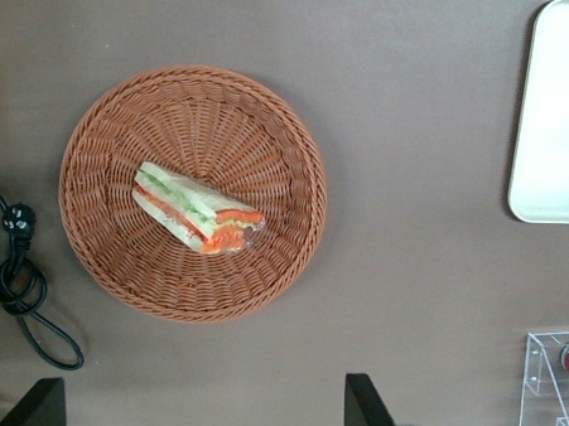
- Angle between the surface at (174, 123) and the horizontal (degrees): 3°
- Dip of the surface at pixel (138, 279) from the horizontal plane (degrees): 57°
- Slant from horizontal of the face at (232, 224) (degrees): 64°
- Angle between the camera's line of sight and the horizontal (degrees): 74°
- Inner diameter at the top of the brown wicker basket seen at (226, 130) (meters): 0.272 m
